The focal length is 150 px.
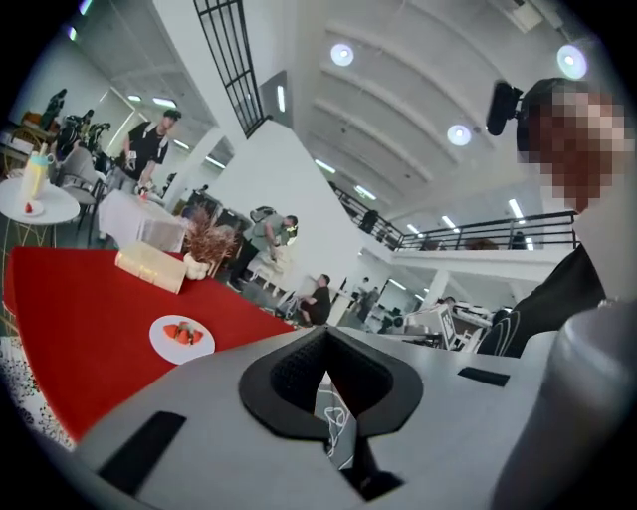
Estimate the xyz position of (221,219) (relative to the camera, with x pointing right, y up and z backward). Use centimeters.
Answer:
(-176.5, 59.5, -232.5)

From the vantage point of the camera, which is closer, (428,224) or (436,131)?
(436,131)

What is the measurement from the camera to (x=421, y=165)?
4014 millimetres

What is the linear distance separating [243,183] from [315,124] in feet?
12.54

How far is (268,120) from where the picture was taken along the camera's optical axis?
307.6cm

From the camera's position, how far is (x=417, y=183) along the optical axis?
4.58m

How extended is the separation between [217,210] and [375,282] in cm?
505.0

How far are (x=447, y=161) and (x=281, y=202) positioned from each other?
495.8cm

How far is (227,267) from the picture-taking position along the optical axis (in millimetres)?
2420

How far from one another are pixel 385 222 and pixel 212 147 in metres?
5.72

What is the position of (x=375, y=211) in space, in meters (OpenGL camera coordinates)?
(1.999, 1.568, -5.356)

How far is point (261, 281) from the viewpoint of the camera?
2.95 meters

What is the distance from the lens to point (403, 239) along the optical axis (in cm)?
554.6

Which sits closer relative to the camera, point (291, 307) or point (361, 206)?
point (291, 307)

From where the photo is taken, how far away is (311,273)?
3199mm

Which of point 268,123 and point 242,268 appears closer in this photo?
point 242,268

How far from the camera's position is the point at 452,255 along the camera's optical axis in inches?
110.89
